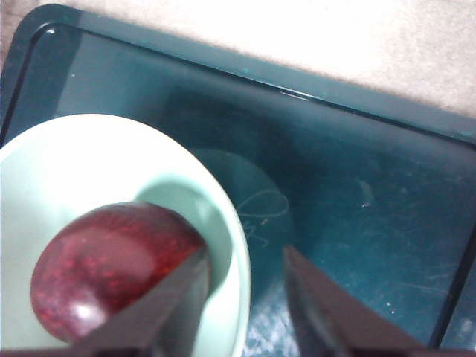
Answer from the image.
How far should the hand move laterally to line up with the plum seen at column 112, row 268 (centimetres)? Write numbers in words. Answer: Left: four centimetres
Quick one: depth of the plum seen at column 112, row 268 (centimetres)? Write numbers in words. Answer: Eleven centimetres
